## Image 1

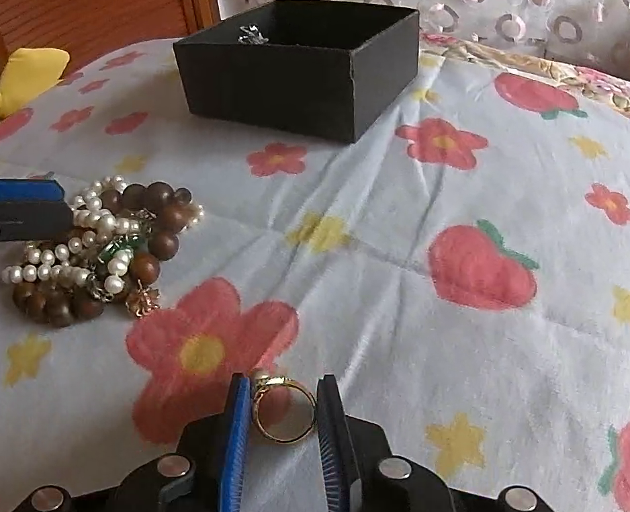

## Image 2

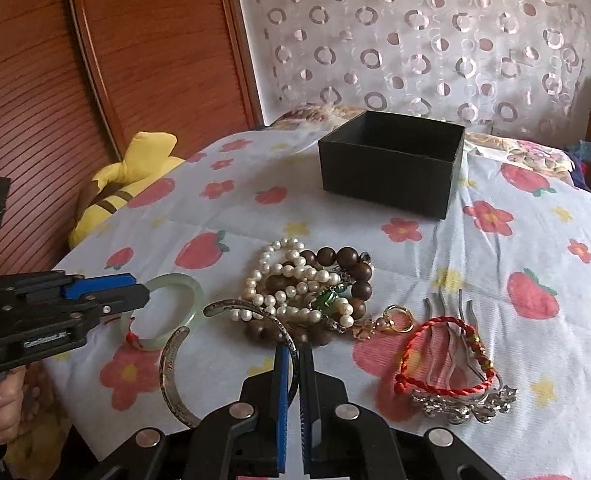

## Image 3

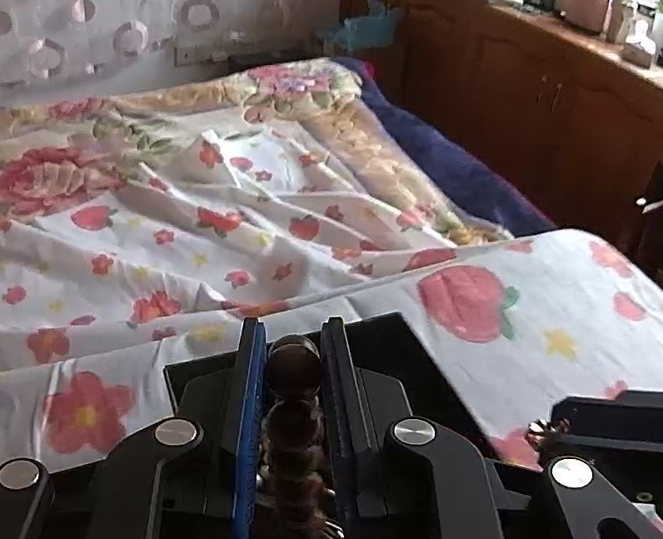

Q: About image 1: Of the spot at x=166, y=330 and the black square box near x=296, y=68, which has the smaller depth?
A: spot at x=166, y=330
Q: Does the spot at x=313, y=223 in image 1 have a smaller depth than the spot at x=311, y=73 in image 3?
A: yes
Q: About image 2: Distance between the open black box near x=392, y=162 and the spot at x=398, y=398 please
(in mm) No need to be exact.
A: 184
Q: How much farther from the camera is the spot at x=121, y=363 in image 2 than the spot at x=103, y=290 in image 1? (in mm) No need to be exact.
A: 25
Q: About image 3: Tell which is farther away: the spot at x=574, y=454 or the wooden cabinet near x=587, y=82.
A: wooden cabinet near x=587, y=82
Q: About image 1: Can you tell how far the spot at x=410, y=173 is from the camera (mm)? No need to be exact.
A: 209
